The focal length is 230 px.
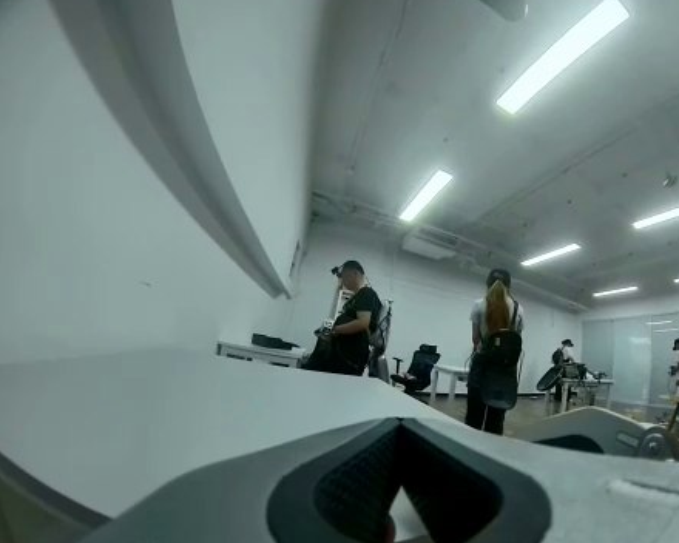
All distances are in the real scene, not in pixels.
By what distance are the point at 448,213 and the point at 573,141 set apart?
2337mm

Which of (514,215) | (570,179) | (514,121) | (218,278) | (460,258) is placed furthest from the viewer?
(460,258)

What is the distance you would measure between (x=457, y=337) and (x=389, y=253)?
7.417 feet

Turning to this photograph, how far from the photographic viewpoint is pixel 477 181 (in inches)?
115.01

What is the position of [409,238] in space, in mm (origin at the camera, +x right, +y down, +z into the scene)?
(1251, -625, 4092)

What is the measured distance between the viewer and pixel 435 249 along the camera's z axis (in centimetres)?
420.1

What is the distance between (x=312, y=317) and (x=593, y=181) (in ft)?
16.365

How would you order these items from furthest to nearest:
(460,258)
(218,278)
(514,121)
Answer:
(460,258), (514,121), (218,278)

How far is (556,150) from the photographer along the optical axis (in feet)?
6.276

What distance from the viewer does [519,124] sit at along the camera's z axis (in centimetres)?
187.5

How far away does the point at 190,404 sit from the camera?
0.405 metres

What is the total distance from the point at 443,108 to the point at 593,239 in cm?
428.5

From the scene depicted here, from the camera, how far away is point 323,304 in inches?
162.20

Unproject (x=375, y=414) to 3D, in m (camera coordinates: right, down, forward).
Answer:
(0.083, 0.375, 0.537)

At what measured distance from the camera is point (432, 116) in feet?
7.335

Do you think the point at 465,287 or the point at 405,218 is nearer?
the point at 405,218

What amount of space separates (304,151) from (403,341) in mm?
3450

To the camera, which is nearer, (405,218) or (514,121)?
(514,121)

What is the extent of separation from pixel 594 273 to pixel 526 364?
3.286 metres

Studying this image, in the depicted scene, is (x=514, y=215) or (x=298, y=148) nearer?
(x=298, y=148)

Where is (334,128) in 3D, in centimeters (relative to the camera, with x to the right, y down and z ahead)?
(-12.0, -169.5, 263.9)

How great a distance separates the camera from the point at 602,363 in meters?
3.299

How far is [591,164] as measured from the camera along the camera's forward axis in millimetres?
1850
